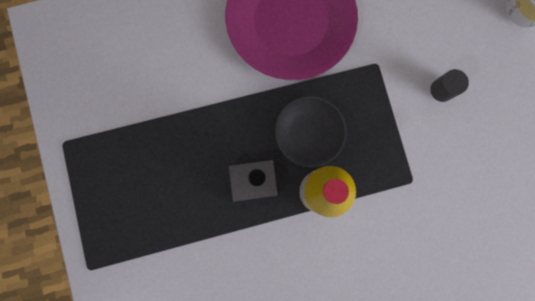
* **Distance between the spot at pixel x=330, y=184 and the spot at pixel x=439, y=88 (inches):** 11.1
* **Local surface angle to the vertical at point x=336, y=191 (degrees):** 90
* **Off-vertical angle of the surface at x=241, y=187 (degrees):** 90
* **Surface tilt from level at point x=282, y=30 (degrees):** 0
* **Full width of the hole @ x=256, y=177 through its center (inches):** 1.1
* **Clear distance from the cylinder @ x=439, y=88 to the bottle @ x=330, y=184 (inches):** 8.3
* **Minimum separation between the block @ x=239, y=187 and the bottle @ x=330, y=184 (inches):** 1.4
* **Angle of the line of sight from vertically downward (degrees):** 6
